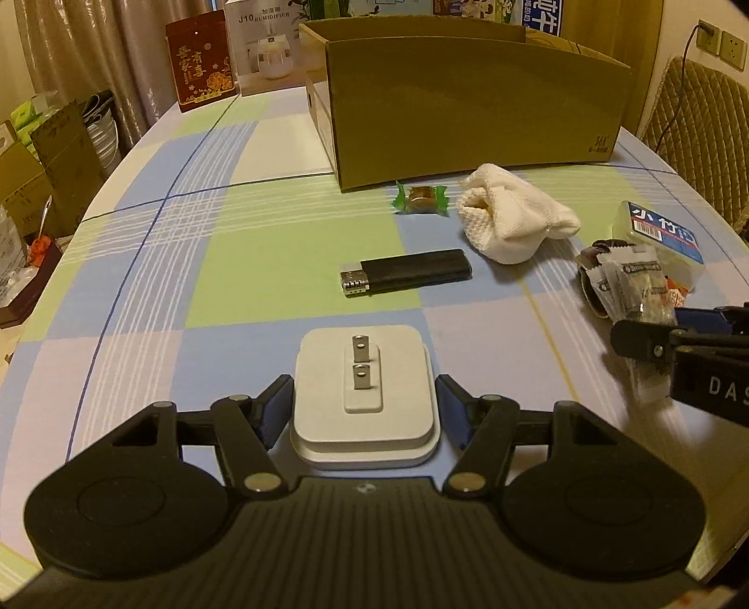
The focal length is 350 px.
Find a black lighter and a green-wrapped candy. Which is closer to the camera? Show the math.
Black lighter: at (407, 277), depth ≈ 21.1 cm
Green-wrapped candy: at (422, 199), depth ≈ 26.0 cm
Depths: 21.1 < 26.0
Closer to the camera: black lighter
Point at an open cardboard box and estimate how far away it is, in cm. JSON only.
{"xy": [468, 108], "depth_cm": 25.1}
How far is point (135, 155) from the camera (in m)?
0.40
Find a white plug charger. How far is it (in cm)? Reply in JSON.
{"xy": [365, 398], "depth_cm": 12.9}
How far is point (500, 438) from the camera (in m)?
0.08
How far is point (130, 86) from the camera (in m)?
1.04
